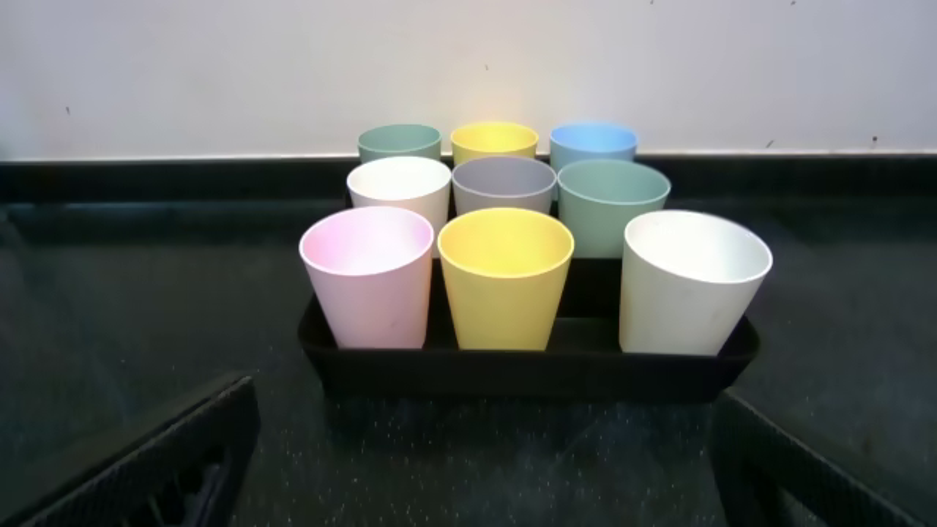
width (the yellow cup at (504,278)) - 6.5 cm
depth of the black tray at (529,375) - 26.9 cm
